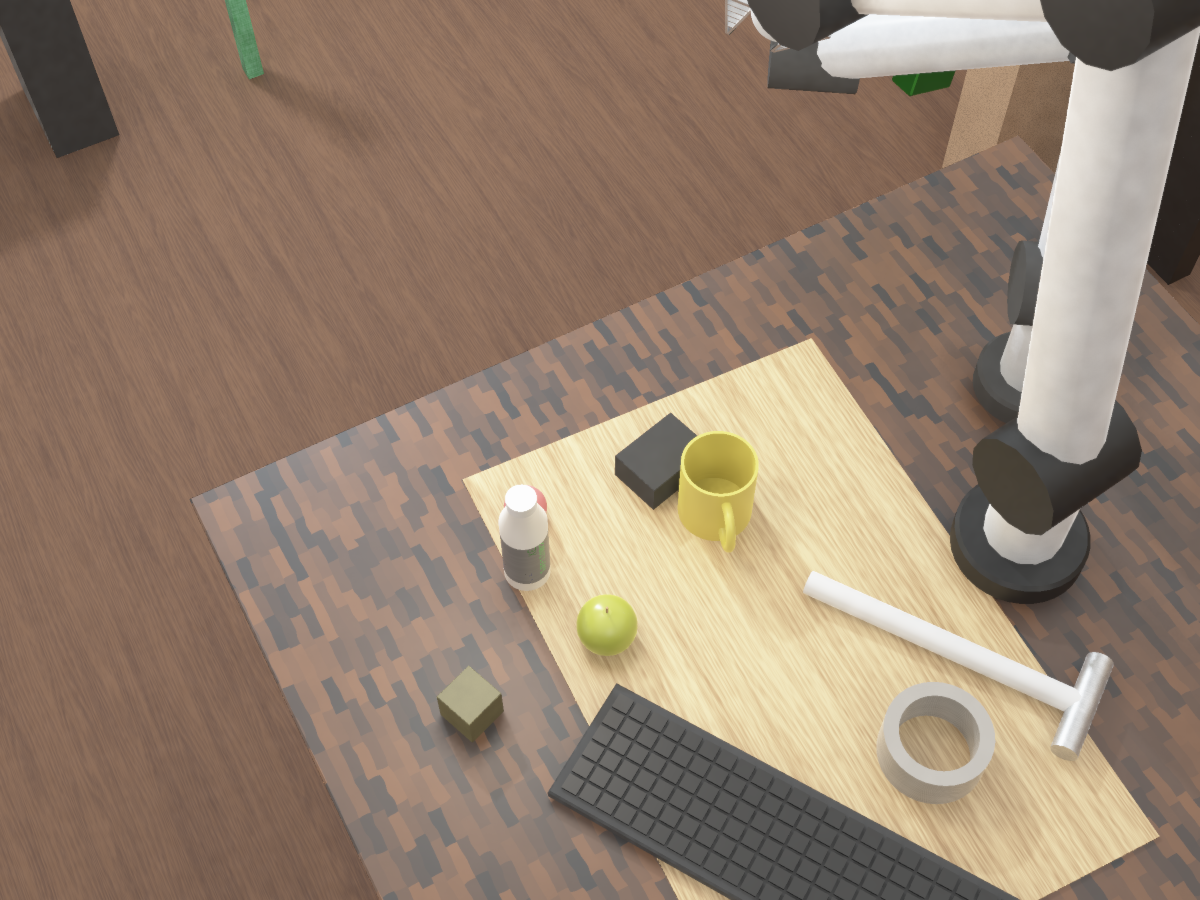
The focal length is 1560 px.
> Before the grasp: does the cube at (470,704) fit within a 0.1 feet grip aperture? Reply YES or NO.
NO.
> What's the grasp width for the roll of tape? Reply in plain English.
0.3 feet or so.
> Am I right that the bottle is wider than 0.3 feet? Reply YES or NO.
NO.
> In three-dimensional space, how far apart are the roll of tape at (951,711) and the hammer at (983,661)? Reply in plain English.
Just about 0.2 feet.
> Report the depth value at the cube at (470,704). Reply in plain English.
Depth: 4.9 feet.
